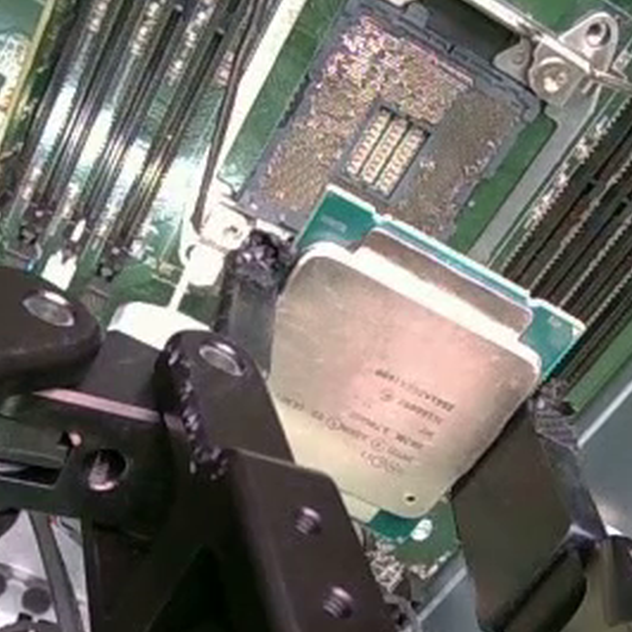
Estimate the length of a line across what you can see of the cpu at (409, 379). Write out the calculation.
Real size ≈ 4.2 cm
Edge pixels: (273, 301), (499, 431)
Size in pixels = √((499 − 273)² + (431 − 301)²) = 261 px
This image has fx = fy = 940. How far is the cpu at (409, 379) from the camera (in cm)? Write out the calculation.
Distance = focal length × real size ÷ size in pixels = 940 × 4.2 ÷ 261 = 15.1 cm
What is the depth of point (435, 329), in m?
0.141
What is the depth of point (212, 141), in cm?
22.5
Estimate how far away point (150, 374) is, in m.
0.114
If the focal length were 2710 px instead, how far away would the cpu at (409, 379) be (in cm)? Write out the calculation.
Distance = focal length × real size ÷ size in pixels = 2710 × 4.2 ÷ 261 = 43.6 cm
